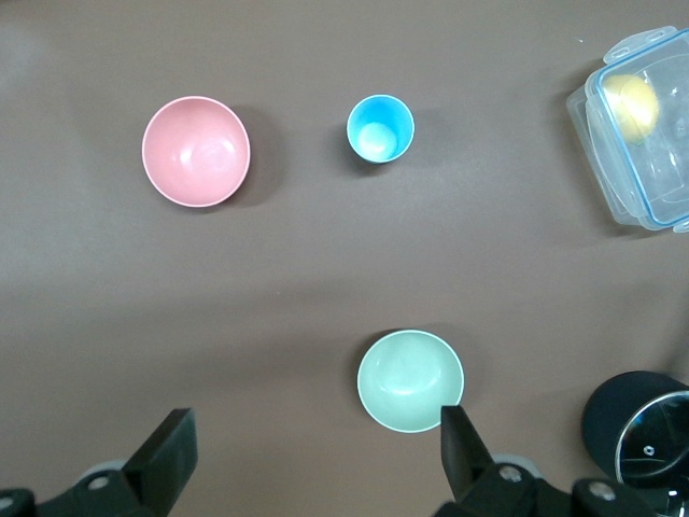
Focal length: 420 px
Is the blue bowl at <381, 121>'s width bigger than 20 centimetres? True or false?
false
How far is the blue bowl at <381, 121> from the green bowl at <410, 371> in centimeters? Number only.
33.8
